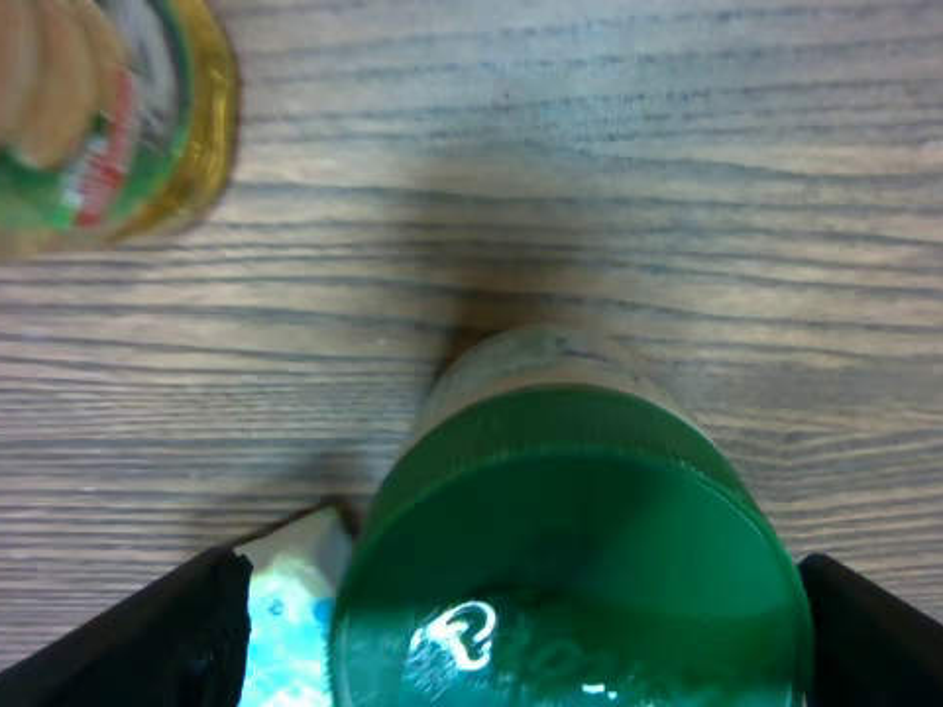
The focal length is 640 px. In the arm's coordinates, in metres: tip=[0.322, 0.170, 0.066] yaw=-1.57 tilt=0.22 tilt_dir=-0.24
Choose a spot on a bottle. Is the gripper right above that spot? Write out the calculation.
Bottle: pixel (75, 91)
Spot straight below the gripper: (533, 584)
Offset right in the image ≈ -0.069 m
Offset up in the image ≈ 0.072 m
Image right, in the arm's axes = (cos(yaw), sin(yaw)) = (cos(-1.57), sin(-1.57)) = (0.001, -1.000)
Image up, in the arm's axes = (-sin(yaw), cos(yaw)) = (1.000, 0.001)
Move = offset right * image right + offset up * image up = -0.069 * (0.001, -1.000) + 0.072 * (1.000, 0.001) = (0.072, 0.069) m
New position = tip + move = (0.322, 0.170) + (0.072, 0.069) = (0.394, 0.239) m
Length of the move = sqrt(0.072^2 + 0.069^2) = 0.100 m
Lined up (within 0.02 m)? 0.100 >= 0.02, so no
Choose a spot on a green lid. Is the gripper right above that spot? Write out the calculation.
Green lid: pixel (572, 576)
Spot straight below the gripper: (533, 584)
Offset right in the image ≈ 0.004 m
Offset up in the image ≈ 0.012 m
Image right, in the arm's axes = (cos(yaw), sin(yaw)) = (cos(-1.57), sin(-1.57)) = (0.001, -1.000)
Image up, in the arm's axes = (-sin(yaw), cos(yaw)) = (1.000, 0.001)
Move = offset right * image right + offset up * image up = 0.004 * (0.001, -1.000) + 0.012 * (1.000, 0.001) = (0.012, -0.004) m
New position = tip + move = (0.322, 0.170) + (0.012, -0.004) = (0.334, 0.166) m
Length of the move = sqrt(0.012^2 + (-0.004)^2) = 0.013 m
Lined up (within 0.02 m)? 0.013 < 0.02, so yes
